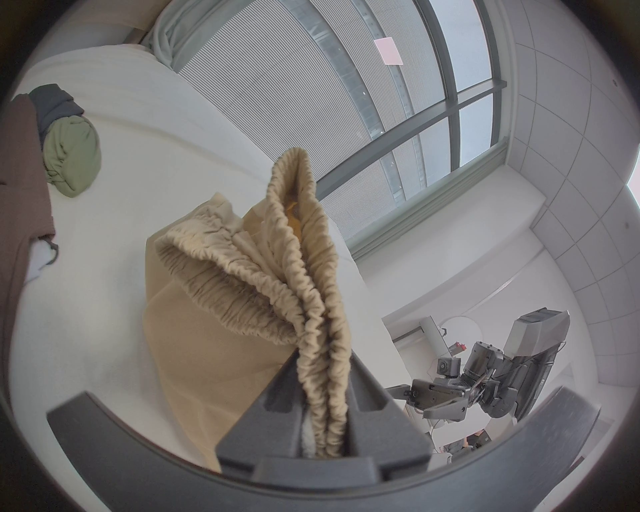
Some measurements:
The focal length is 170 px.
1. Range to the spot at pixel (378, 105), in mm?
around 1011 mm
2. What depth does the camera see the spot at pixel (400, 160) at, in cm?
around 136 cm
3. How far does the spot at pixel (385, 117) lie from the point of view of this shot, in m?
around 1.10 m
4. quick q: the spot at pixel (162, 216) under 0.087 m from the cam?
no
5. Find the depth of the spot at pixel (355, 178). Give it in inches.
around 55 in
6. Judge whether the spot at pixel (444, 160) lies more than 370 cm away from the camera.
no
